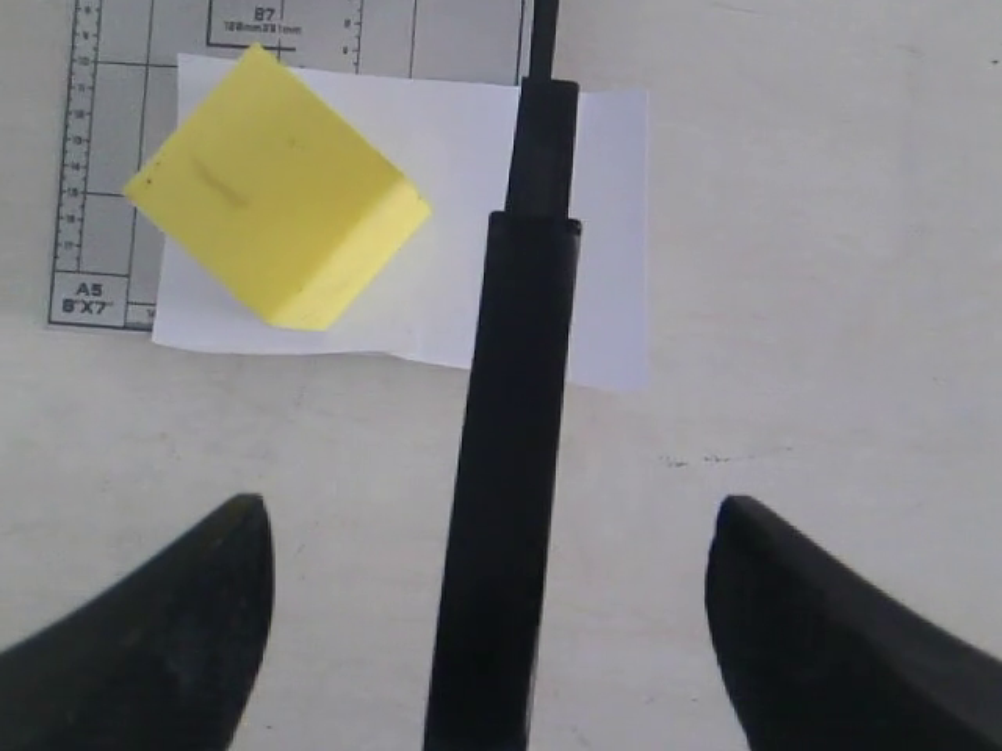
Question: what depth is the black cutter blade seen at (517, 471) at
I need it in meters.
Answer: Estimated at 0.143m.

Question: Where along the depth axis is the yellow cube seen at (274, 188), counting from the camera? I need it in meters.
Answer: I'd estimate 0.227m.

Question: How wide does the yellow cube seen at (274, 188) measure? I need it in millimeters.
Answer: roughly 77mm

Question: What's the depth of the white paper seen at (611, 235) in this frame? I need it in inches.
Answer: About 11.0in from the camera.

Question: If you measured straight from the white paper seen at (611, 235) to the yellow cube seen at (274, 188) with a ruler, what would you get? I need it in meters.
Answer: Estimated: 0.119m.

